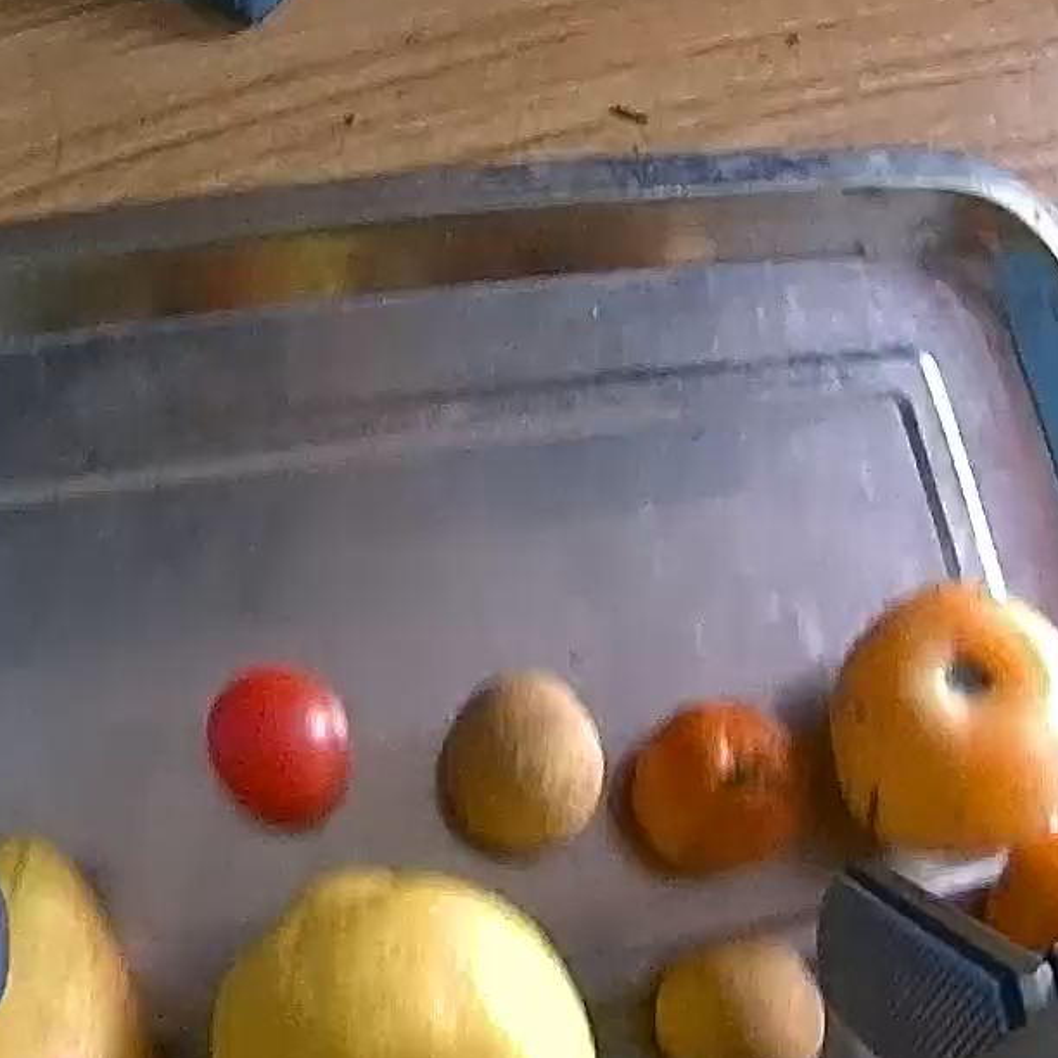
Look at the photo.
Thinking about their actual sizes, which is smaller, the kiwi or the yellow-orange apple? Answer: The kiwi
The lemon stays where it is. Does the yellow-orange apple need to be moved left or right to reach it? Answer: Left
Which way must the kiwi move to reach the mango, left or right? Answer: Left
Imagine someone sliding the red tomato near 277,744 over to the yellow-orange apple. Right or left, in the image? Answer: Right
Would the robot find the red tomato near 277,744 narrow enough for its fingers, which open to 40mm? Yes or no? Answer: Yes
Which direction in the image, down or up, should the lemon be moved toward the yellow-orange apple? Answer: Up
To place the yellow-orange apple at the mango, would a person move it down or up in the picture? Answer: Down
